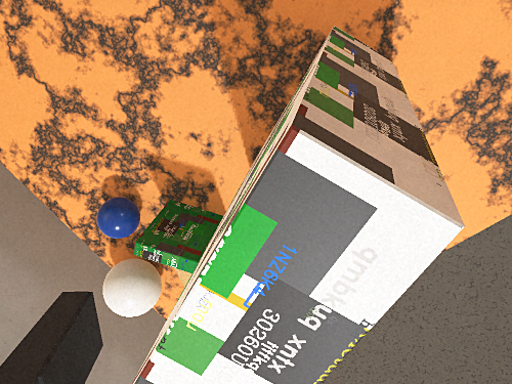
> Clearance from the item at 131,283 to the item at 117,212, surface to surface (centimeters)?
around 3 cm
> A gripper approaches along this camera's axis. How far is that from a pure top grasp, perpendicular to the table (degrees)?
around 29 deg
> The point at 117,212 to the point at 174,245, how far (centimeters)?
around 8 cm
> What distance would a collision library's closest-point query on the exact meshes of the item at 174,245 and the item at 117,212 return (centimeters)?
around 2 cm
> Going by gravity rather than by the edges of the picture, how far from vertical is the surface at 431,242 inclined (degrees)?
around 90 deg
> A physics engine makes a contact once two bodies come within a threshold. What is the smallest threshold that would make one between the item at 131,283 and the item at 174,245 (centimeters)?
around 5 cm
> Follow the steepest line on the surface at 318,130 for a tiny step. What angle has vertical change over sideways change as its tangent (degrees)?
around 90 deg
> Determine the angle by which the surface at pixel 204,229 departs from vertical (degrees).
around 0 deg
